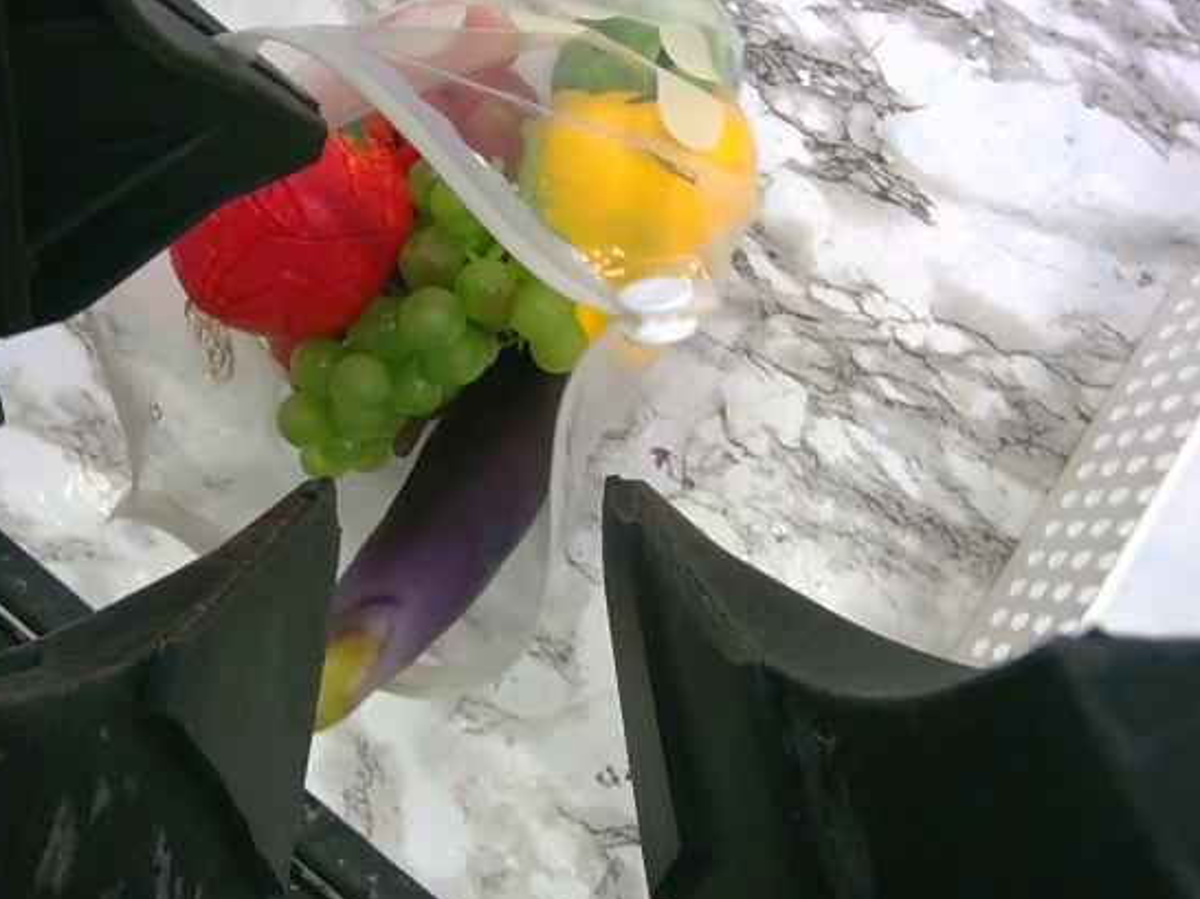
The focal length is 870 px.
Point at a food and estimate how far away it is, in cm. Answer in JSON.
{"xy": [473, 493], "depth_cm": 26.4}
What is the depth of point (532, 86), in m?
0.24
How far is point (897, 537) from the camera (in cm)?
38.4
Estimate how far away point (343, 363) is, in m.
0.26
